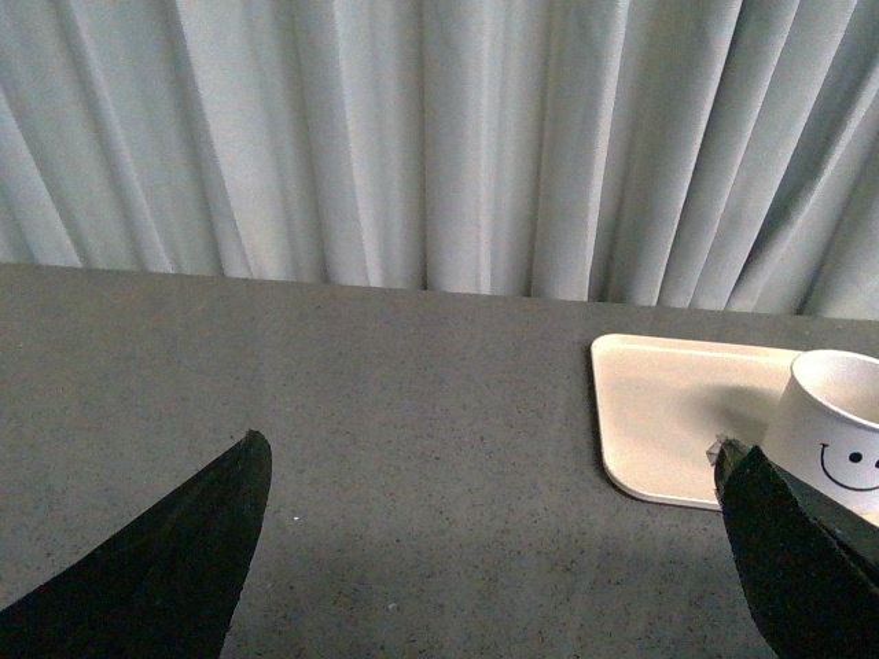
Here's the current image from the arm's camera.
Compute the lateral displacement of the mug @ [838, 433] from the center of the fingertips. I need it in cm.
25.6 centimeters right.

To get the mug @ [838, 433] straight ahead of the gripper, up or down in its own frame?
Down.

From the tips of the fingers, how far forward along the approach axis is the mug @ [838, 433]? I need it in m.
0.201 meters.

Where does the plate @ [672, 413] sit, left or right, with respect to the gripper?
Right.

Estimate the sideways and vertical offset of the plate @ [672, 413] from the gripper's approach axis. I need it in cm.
20.1 centimeters right, 23.5 centimeters down.

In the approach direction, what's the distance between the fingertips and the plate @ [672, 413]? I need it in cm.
31.2 centimeters.

